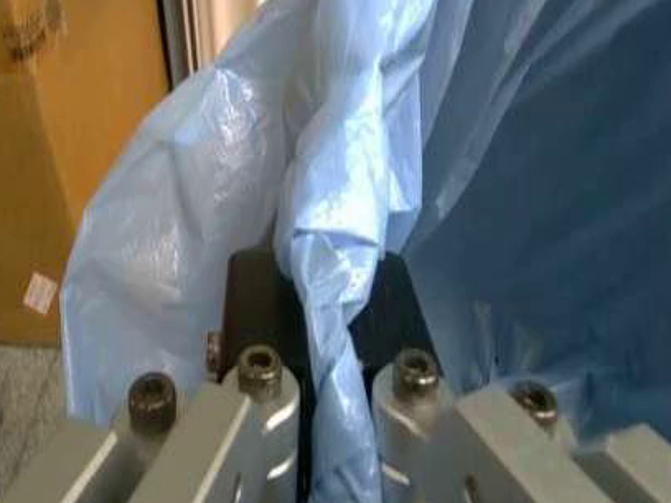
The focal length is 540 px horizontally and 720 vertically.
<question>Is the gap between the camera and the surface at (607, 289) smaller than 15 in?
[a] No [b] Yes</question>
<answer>b</answer>
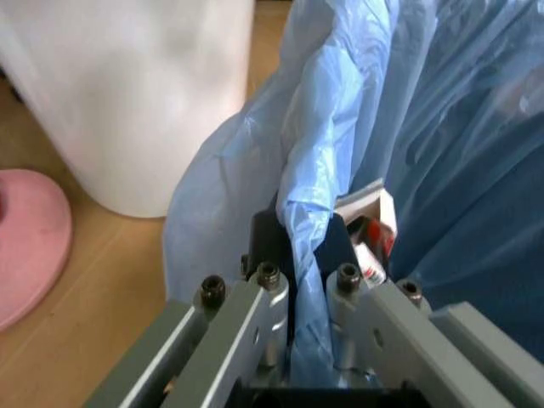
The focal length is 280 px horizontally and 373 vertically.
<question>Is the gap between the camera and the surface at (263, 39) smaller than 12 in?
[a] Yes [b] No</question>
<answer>b</answer>
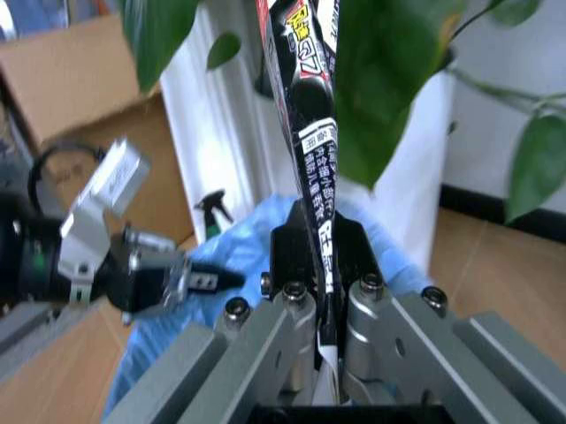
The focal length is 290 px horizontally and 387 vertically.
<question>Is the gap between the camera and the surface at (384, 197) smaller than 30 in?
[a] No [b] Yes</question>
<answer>b</answer>
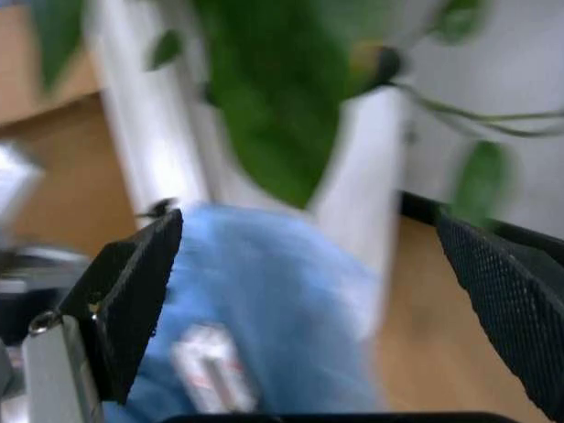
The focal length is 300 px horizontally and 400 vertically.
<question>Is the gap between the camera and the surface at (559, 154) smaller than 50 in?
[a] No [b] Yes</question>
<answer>b</answer>
